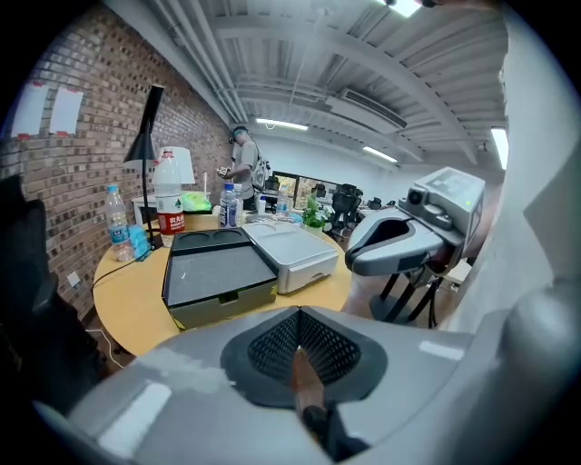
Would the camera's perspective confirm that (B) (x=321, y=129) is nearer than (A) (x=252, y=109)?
No

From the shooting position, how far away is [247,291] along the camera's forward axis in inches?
8.41

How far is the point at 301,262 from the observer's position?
289 millimetres

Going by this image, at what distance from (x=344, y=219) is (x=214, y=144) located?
2.972 m

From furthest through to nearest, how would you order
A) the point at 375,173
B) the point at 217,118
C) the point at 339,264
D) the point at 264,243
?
the point at 375,173
the point at 217,118
the point at 339,264
the point at 264,243

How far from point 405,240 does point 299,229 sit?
1.229ft

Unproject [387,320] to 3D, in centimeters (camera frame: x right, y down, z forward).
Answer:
(83.1, 76.4, 95.0)

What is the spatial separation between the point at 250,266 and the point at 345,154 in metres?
4.236

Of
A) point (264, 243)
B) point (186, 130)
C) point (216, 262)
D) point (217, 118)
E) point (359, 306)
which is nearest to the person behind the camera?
point (216, 262)

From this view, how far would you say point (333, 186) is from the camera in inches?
149.30

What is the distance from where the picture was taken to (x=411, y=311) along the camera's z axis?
1.100 metres

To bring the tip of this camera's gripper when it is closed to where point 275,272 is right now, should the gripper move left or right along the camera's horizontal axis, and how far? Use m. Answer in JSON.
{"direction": "left", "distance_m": 0.043}

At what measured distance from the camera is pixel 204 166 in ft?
6.980

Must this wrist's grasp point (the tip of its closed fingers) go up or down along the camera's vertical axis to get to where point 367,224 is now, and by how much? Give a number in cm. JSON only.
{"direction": "up", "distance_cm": 6.5}

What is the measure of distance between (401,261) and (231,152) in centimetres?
426.8

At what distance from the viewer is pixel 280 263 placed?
10.59 inches

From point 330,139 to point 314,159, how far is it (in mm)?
694

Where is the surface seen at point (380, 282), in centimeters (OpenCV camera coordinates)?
(117.9, 66.0, 159.9)

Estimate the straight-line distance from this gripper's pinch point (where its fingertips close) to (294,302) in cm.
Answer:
18.8

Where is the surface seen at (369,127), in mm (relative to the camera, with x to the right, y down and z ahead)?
(1529, -2142, 2134)

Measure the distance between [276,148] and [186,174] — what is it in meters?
3.493

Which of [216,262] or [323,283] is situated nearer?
[216,262]

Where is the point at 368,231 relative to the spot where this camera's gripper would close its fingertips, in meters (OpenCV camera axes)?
(0.080, -0.057, 0.039)

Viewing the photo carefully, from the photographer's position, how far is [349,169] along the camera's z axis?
3.610 meters

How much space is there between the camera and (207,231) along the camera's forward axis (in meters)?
0.356

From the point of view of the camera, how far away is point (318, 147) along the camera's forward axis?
3.358m

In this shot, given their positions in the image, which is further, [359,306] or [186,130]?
[186,130]
